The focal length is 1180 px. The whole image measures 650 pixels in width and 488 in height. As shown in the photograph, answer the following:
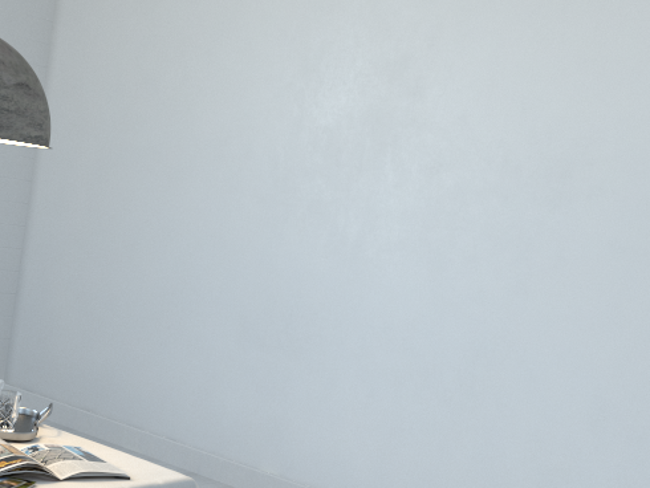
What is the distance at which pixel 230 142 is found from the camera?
648 centimetres

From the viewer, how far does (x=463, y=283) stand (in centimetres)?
559

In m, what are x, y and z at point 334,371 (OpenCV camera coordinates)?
(0.05, 0.65, 5.98)

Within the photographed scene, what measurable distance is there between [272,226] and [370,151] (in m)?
0.70

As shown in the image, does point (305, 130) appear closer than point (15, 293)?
Yes

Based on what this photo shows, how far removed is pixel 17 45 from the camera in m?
7.23

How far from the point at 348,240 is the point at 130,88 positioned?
1858mm

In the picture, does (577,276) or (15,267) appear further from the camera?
(15,267)

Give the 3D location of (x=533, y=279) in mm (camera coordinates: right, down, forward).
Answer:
(921, 157, 5385)

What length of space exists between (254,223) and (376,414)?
1.25m

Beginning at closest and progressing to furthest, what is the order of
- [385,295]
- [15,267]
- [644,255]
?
1. [644,255]
2. [385,295]
3. [15,267]

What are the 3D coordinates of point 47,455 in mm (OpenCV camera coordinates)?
(-773, 591, 3217)

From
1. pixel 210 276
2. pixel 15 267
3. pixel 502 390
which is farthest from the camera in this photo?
pixel 15 267

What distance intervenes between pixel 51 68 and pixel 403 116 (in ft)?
8.85

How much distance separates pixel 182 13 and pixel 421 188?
195cm

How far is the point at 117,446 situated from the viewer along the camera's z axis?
6776 mm

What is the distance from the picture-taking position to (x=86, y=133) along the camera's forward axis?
717cm

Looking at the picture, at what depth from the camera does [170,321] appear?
21.8 feet

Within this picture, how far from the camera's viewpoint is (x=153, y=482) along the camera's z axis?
10.5 ft

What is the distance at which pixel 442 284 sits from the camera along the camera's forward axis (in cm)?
565

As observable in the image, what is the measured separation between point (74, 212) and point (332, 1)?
2.18m

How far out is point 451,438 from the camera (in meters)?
5.57

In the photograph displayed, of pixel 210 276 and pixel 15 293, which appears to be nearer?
pixel 210 276
